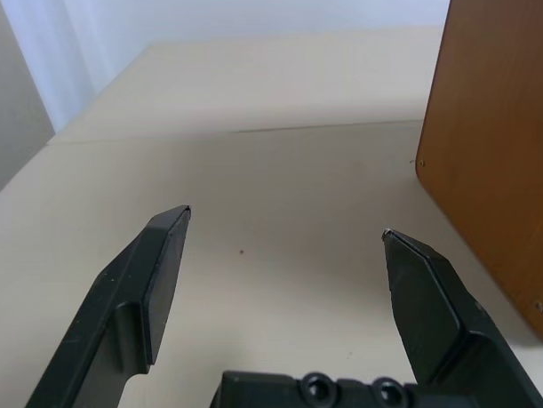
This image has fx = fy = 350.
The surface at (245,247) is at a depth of 22 cm.
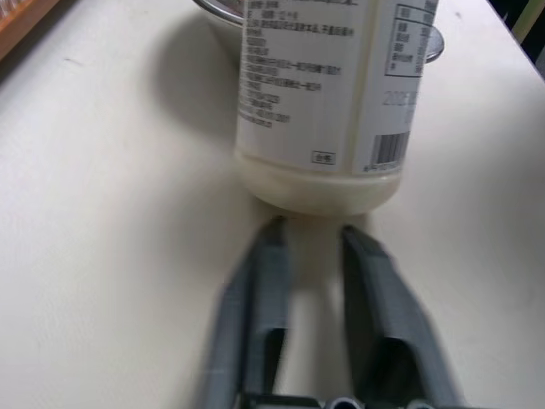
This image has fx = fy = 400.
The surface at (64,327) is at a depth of 11 cm.
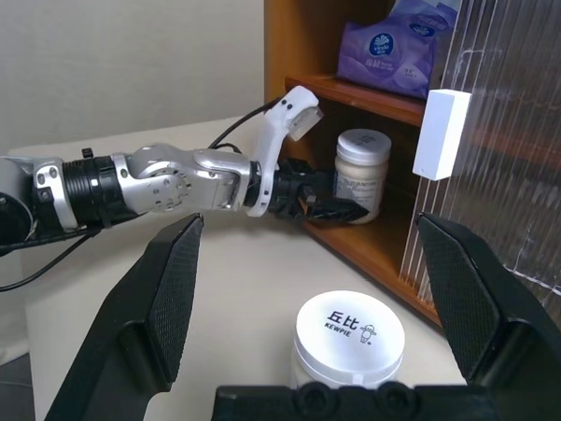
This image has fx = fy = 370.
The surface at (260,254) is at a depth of 38 cm.
